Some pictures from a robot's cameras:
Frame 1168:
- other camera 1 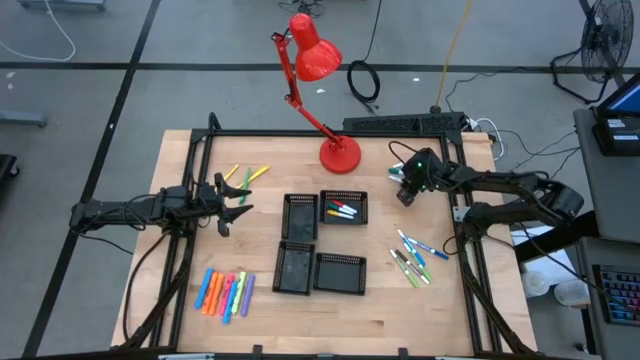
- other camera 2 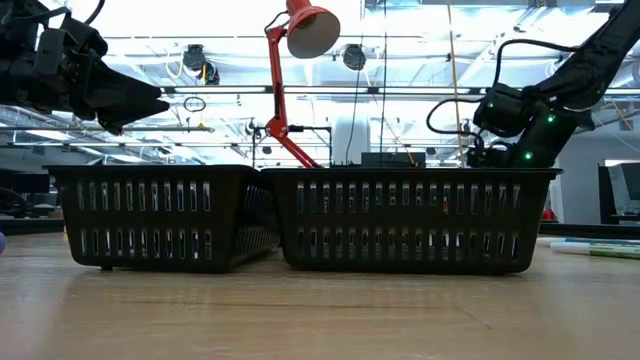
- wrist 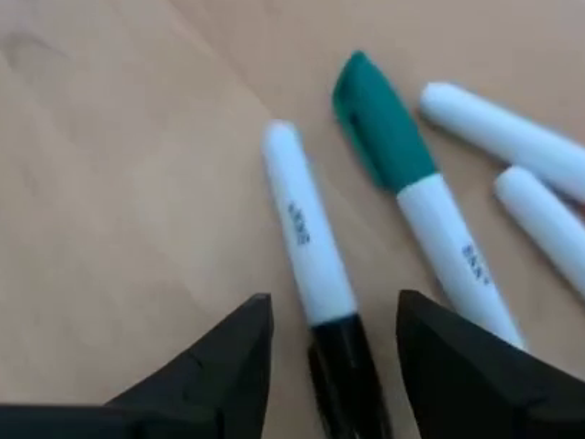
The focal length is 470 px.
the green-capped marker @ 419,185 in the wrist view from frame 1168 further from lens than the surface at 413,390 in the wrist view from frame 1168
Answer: yes
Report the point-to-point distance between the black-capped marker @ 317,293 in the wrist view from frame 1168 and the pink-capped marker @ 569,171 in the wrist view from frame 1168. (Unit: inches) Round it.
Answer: 3 in
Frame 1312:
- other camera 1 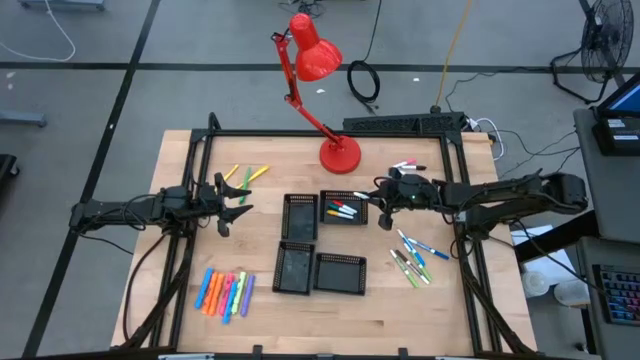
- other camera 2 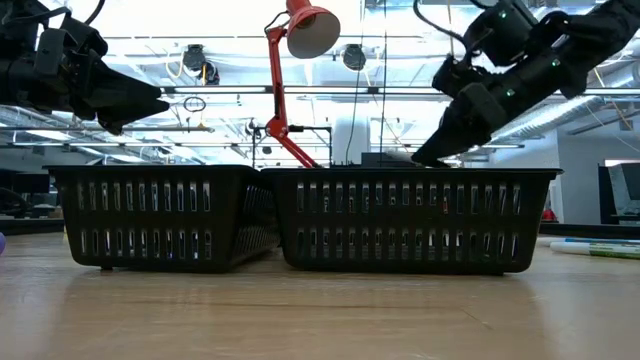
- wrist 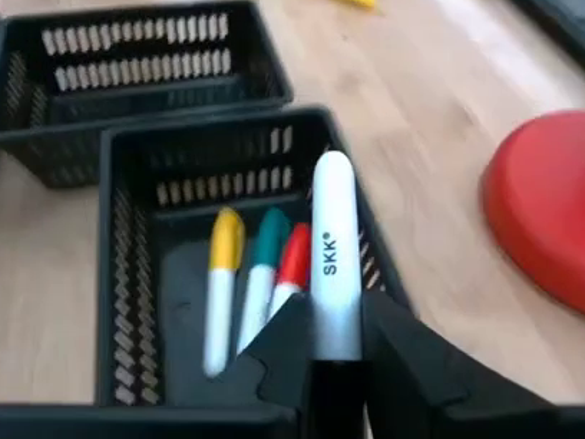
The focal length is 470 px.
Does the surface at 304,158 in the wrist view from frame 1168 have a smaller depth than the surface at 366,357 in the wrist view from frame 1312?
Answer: no
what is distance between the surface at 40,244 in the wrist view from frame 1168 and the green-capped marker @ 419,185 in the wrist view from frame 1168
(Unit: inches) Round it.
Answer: 4 in
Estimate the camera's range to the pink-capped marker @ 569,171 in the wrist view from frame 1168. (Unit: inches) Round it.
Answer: 5 in
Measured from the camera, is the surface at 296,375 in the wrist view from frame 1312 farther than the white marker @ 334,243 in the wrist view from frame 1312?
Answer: no
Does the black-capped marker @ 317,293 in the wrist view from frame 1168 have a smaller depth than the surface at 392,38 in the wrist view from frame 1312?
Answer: yes
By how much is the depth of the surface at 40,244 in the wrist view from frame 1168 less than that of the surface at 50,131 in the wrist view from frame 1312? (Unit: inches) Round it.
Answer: 4 in
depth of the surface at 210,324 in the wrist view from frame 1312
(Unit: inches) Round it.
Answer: 8 in
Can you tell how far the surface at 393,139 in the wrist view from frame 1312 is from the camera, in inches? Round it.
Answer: 12 in
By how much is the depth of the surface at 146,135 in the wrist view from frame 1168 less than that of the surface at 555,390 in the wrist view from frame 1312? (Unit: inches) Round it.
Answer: 3 in
